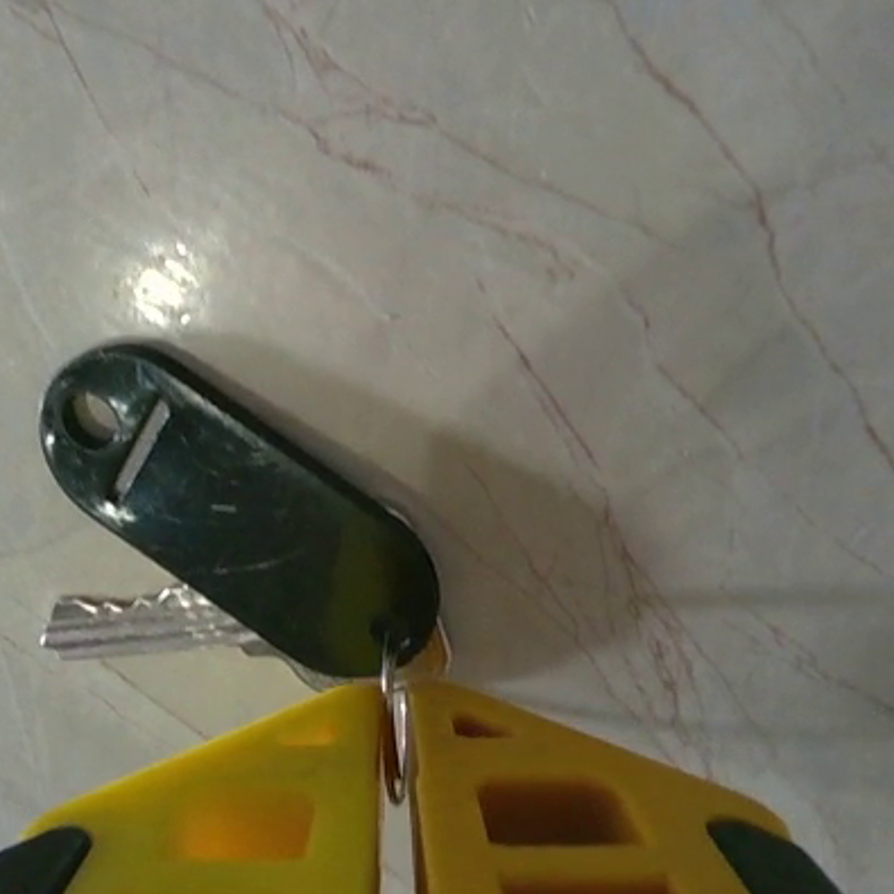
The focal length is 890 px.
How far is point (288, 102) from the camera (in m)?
0.079
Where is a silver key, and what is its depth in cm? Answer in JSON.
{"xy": [136, 625], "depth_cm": 11.0}
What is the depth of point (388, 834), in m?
0.086
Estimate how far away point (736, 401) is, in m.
0.080
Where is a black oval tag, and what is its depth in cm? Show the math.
Pixel: (245, 510)
Edge pixels: (53, 380), (425, 645)
Apparent size = √((425 − 53)² + (645 − 380)²) = 457 px
Real size ≈ 4.9 cm
Depth = focal length × real size / apparent size = 890 × 4.9 / 457 = 9.5 cm
